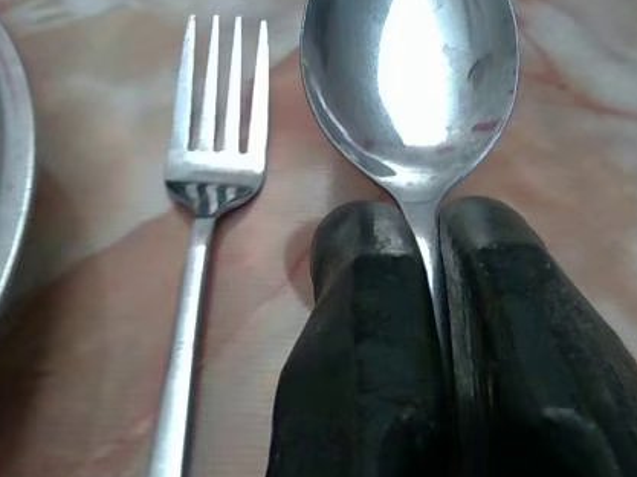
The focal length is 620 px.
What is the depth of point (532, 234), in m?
0.08
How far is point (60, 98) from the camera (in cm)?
15.9
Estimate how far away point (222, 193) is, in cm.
13.8
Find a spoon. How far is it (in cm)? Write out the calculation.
Location: (410, 40)
Opposite edges: (314, 111), (488, 152)
Size in the image = √((488 − 314)² + (152 − 111)²) = 179 px
Actual size ≈ 3.5 cm
Distance = focal length × actual size ÷ size in the image = 620 × 3.5 ÷ 179 = 12.1 cm
